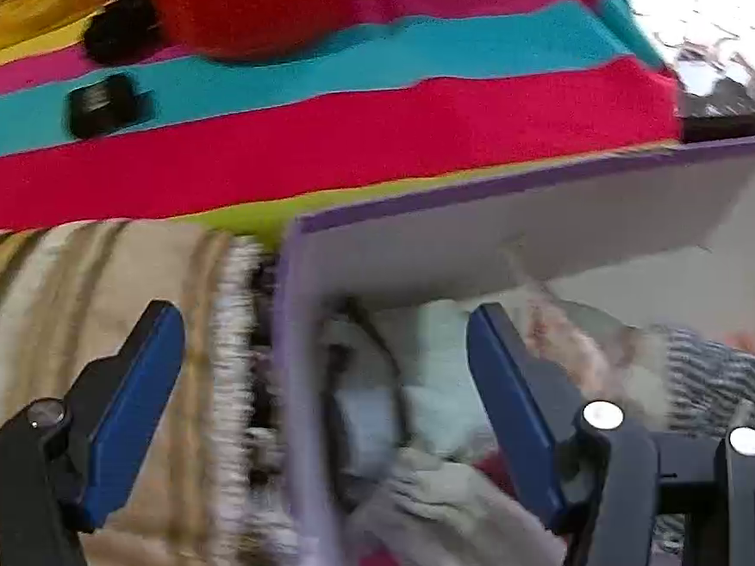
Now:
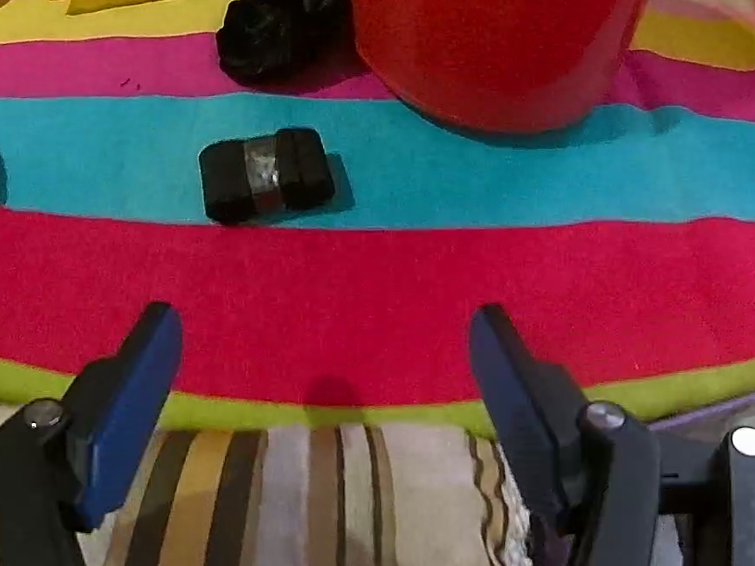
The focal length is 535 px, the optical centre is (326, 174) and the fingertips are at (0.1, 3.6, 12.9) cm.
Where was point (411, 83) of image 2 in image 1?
[195, 38]
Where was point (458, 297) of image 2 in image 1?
[228, 153]
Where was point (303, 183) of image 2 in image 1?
[120, 101]
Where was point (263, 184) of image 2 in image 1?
[96, 106]
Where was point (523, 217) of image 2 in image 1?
[274, 100]
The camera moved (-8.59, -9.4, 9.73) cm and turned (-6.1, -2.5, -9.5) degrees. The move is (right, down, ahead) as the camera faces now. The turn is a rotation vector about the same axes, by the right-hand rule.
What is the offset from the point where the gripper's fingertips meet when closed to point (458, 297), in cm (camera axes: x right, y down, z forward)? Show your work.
Same point in image 1: (228, 153)
Lens distortion: small
Corrected for the turn = (228, 153) rotated by (6.1, 2.5, 9.5) degrees = (260, 82)
Parallax in y = 82 - 297 = -215 px
Pixels from centre = 82 - 174 = -92 px
Depth = (focal length · move down - pixels from centre · move ahead) / parallax = (535 · (-9.4) - (-92) · 9.73) / (-215) = (-5029 - (-895.16)) / (-215) = -4133.84 / (-215) = 19.2 cm
Right of the camera ≈ 4.9 cm
Down from the camera ≈ 4.6 cm
From the fingertips = (right, down, depth) - fingertips = (4.9, 4.6, 19.2) - (0.1, 3.6, 12.9) = (4.8, 1.0, 6.3) cm
Between the fingers? no
